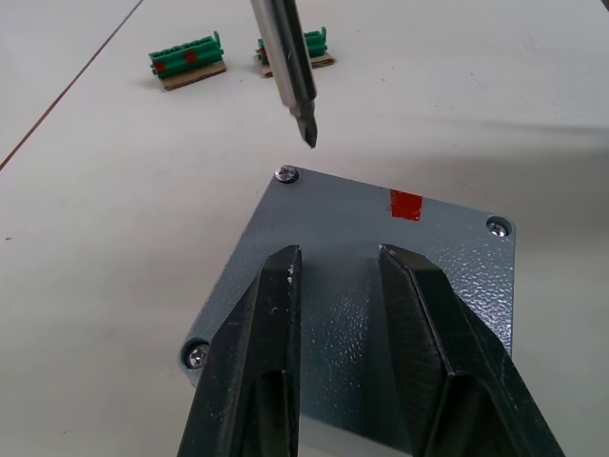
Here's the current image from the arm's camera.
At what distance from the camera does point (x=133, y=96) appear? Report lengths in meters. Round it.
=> Estimated at 0.25 meters.
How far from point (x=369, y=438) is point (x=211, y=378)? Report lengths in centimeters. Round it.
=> About 4 centimeters, straight-line.
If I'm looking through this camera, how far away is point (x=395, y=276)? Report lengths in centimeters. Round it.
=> It's roughly 9 centimeters from the lens.
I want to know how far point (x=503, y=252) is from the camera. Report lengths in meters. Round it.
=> Close to 0.11 meters.
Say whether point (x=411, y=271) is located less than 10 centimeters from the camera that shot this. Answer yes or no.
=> yes
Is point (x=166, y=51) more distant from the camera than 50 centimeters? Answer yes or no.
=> no
